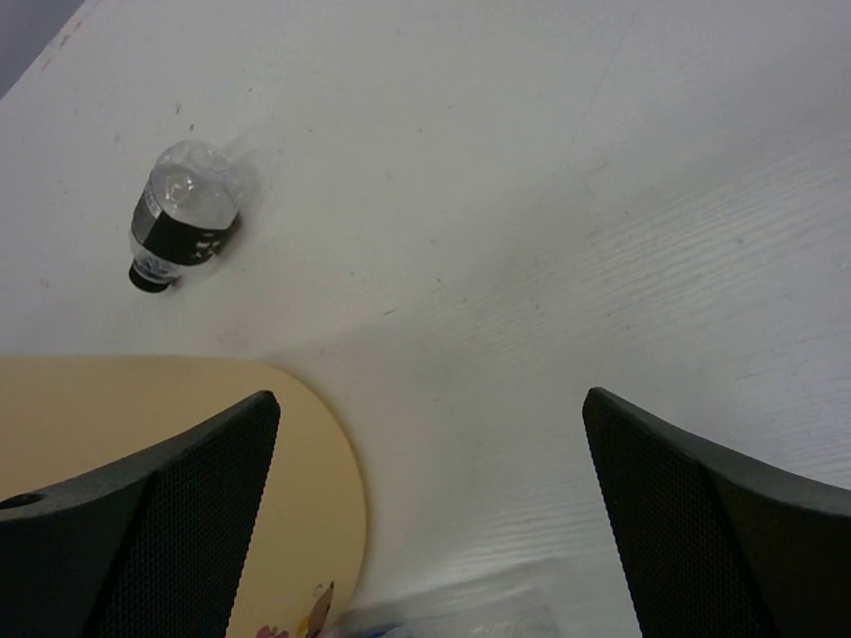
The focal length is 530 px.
Query: Suppose the image is cut down the middle and the two halves trade places. Would the bottle at (x=188, y=209) then sit in the left-hand half?
Result: no
Query: If the bottle at (x=188, y=209) were moved to the opposite side of the gripper, would it then be to the left of the gripper from the camera's view?
Result: no
